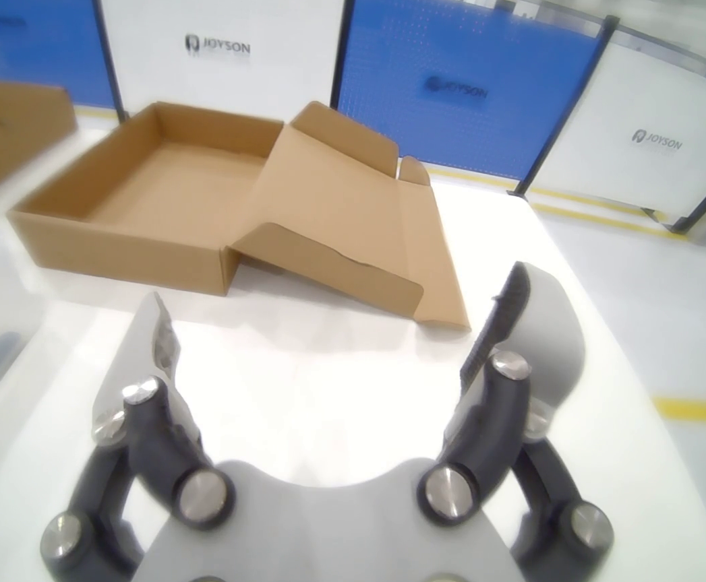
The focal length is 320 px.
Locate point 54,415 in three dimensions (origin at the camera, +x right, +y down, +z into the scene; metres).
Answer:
(-0.227, 0.095, 0.229)

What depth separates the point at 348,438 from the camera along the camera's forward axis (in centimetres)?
26.4

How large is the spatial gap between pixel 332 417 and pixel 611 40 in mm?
2785

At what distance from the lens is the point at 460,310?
0.378 metres

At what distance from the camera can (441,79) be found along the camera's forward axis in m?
1.992

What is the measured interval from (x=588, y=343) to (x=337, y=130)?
45.8 centimetres

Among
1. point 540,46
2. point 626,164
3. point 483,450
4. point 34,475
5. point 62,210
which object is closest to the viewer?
point 483,450

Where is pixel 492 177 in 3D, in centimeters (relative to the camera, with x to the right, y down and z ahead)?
(109.2, -89.0, 253.7)

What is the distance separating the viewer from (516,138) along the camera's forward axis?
2297mm

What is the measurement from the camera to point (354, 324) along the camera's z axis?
0.340 metres

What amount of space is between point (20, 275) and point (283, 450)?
12.64 inches

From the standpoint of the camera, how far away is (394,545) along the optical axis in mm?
55

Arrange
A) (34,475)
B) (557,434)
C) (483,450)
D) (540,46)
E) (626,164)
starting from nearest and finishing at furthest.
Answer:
(483,450) → (34,475) → (557,434) → (540,46) → (626,164)

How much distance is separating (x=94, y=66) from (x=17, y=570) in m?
2.904

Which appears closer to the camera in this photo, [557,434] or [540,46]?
[557,434]

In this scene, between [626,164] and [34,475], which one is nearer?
[34,475]

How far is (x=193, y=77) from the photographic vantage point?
199.3 centimetres

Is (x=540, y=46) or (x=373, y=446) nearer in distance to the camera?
(x=373, y=446)

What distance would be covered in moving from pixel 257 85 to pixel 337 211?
2139 millimetres

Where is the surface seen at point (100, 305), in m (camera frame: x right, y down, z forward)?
(-0.245, 0.015, 0.297)

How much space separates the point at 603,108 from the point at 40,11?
3761 millimetres

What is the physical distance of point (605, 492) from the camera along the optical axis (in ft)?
0.896

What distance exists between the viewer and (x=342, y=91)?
203.4 cm
